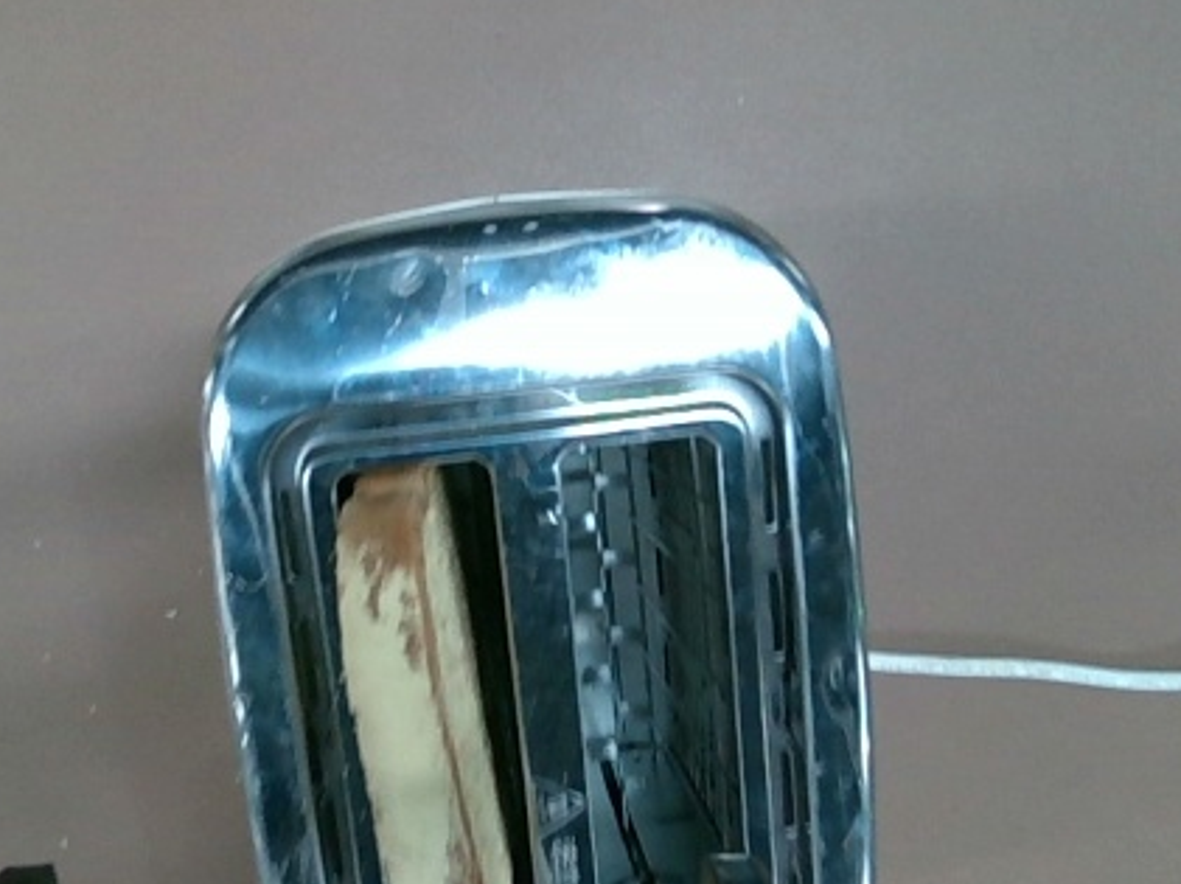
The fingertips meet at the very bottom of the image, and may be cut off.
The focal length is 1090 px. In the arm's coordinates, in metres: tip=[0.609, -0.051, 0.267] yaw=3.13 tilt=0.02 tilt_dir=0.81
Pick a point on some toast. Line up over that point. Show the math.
Toast: pixel (427, 708)
Going straight down, the gripper lands at: (401, 754)
Error right in the picture ≈ 0.006 m
Error up in the picture ≈ 0.009 m
Picture right, in the arm's axes = (cos(yaw), sin(yaw)) = (cos(3.13), sin(3.13)) = (-1.000, 0.012)
Picture up, in the arm's axes = (-sin(yaw), cos(yaw)) = (-0.012, -1.000)
Move = error right × picture right + error up × picture up = 0.006 × (-1.000, 0.012) + 0.009 × (-0.012, -1.000) = (-0.006, -0.009) m
Target = tip + move = (0.609, -0.051) + (-0.006, -0.009) = (0.603, -0.060) m
Distance to move = √((-0.006)² + (-0.009)²) = 0.011 m
Already lined up (within 0.02 m)? 0.011 < 0.02, so yes
